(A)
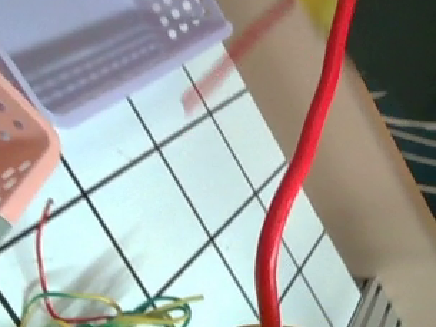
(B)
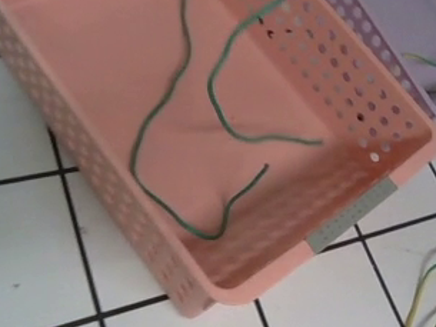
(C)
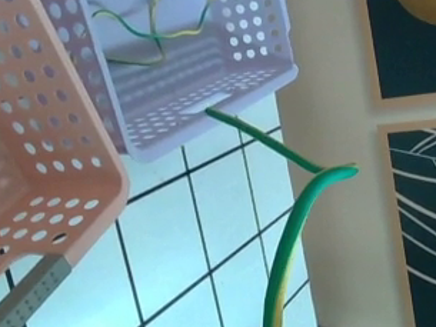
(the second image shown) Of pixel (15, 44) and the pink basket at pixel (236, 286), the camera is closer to the pink basket at pixel (236, 286).
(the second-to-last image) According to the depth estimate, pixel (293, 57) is 18.1 inches from the camera.
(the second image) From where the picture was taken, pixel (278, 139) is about 17.4 inches away.
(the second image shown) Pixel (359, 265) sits 16.3 inches from the camera.
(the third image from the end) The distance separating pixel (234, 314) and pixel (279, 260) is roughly 4.0 inches.
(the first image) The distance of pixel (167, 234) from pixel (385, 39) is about 15.3 inches.
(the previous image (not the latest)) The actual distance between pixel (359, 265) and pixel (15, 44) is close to 11.0 inches.
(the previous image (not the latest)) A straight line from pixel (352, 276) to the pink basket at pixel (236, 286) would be 5.8 inches long.
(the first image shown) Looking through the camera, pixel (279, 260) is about 23.9 inches away.
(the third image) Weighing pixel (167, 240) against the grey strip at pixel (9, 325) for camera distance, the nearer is the grey strip at pixel (9, 325).
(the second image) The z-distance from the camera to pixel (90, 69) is 16.8 inches.
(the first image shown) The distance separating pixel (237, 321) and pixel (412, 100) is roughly 16.6 inches.
